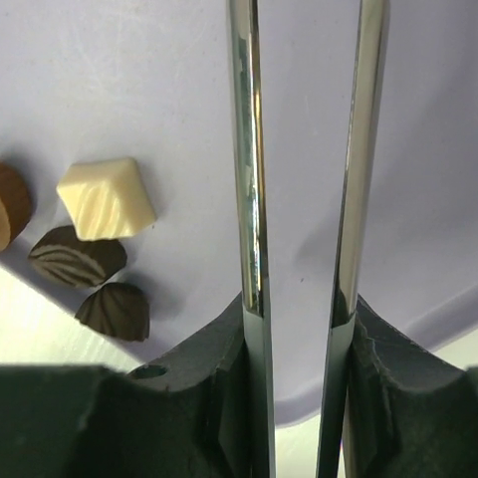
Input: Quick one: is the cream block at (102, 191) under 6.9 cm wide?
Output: Yes.
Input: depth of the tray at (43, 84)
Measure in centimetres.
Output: It's about 14.7 cm away.
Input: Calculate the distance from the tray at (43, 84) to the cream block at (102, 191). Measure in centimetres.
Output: Estimated: 4.2 cm.
